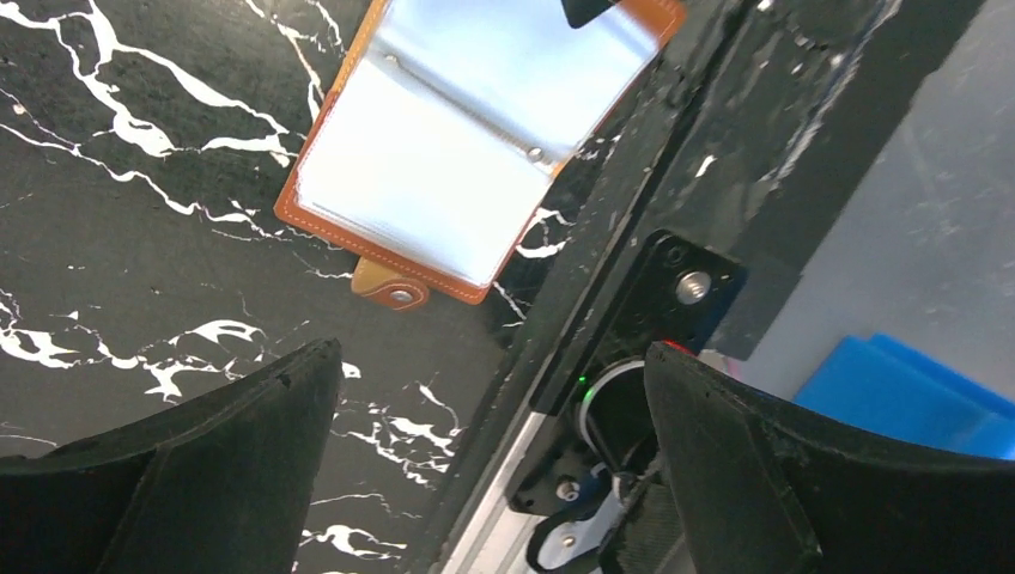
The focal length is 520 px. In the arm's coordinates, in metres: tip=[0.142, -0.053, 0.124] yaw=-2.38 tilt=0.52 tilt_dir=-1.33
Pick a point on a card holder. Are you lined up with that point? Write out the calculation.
Card holder: at (474, 92)
Going straight down, the gripper lands at: (433, 245)
Error right in the picture ≈ 0.020 m
Error up in the picture ≈ 0.065 m
Picture right, in the arm's axes = (cos(yaw), sin(yaw)) = (cos(-2.38), sin(-2.38)) = (-0.724, -0.690)
Picture up, in the arm's axes = (-sin(yaw), cos(yaw)) = (0.690, -0.724)
Move = error right × picture right + error up × picture up = 0.020 × (-0.724, -0.690) + 0.065 × (0.690, -0.724) = (0.030, -0.061) m
Goal = tip + move = (0.142, -0.053) + (0.030, -0.061) = (0.172, -0.114) m
Distance to move = √(0.030² + (-0.061)²) = 0.068 m
Lined up (within 0.02 m)? 0.068 ≥ 0.02, so no
